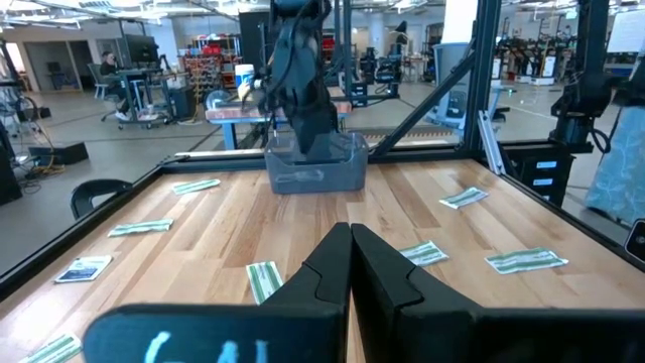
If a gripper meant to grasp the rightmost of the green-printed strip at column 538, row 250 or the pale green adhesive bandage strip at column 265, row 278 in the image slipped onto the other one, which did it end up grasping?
the pale green adhesive bandage strip
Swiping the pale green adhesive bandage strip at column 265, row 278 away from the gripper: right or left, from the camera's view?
left
